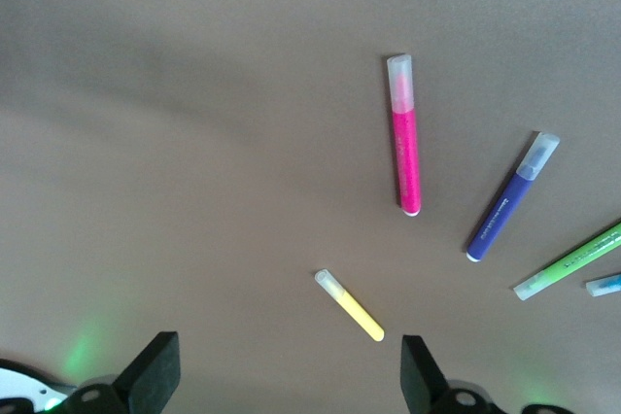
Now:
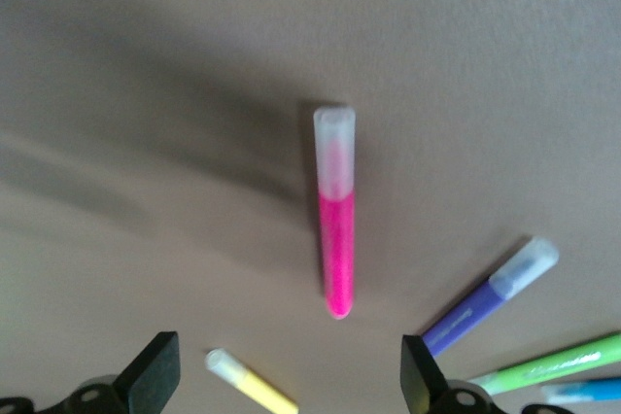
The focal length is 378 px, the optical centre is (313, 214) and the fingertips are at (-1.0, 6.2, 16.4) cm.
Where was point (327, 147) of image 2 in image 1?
[395, 77]
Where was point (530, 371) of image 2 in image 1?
[569, 262]
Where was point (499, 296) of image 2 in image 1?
[526, 179]
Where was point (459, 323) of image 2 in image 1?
[500, 211]
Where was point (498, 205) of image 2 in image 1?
[510, 111]
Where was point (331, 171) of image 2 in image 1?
[399, 94]
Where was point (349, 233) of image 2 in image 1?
[414, 139]
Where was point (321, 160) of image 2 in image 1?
[392, 89]
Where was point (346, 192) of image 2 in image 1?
[409, 108]
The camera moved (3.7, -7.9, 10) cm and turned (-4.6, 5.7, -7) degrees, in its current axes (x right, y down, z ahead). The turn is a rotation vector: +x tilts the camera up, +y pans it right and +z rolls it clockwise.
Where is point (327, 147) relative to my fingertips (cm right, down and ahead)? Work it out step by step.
Match in image 1: (395, 77)
Lens distortion: small
Without the rotation = (395, 77) rotated by (4.6, -5.7, 7) degrees = (376, 54)
Disparity in y = 54 − 147 = -93 px
Pixels from centre = 54 − 214 = -160 px
Depth = (focal length × move down − pixels from centre × move ahead) / disparity = (378 × (-7.9) − (-160) × 10) / (-93) = (-2986.2 − (-1600)) / (-93) = -1386.2 / (-93) = 14.9 cm
Right of the camera = (x − centre x) × depth / focal length = (327 − 313) × 14.9 / 378 = 0.6 cm
Down from the camera = (y − centre y) × depth / focal length = (147 − 214) × 14.9 / 378 = -2.6 cm
From the fingertips = (right, down, depth) − fingertips = (0.6, -2.6, 14.9) − (-1.0, 6.2, 16.4) = (1.6, -8.8, -1.5) cm
Between the fingers? no
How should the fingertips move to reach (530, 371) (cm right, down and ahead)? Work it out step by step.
Match in image 1: (569, 262)
Lens distortion: small
Without the rotation = (569, 262) rotated by (4.6, -5.7, 7) degrees = (510, 256)
Disparity in y = 256 − 371 = -115 px
Pixels from centre = 256 − 214 = 42 px
Depth = (focal length × move down − pixels from centre × move ahead) / disparity = (378 × (-7.9) − 42 × 10) / (-115) = (-2986.2 − 420) / (-115) = -3406.2 / (-115) = 29.6 cm
Right of the camera ≈ 17.1 cm
Down from the camera ≈ 12.5 cm
From the fingertips = (right, down, depth) − fingertips = (17.1, 12.5, 29.6) − (-1.0, 6.2, 16.4) = (18.1, 6.3, 13.2) cm
Between the fingers? no
